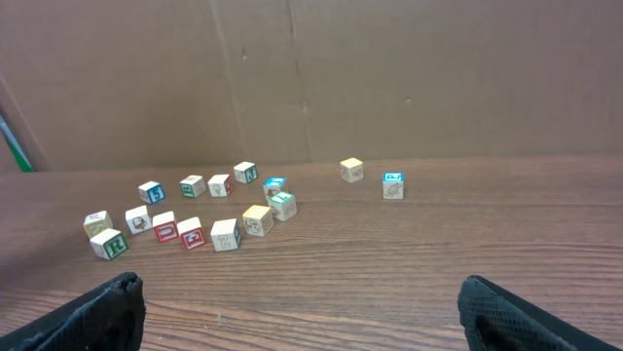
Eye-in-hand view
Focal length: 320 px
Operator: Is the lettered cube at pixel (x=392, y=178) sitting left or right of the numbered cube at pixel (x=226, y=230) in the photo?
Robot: right
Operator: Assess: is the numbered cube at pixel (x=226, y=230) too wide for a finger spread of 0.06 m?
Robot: No.
